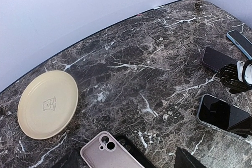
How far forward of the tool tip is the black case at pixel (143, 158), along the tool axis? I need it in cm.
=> 11
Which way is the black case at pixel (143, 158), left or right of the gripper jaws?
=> right
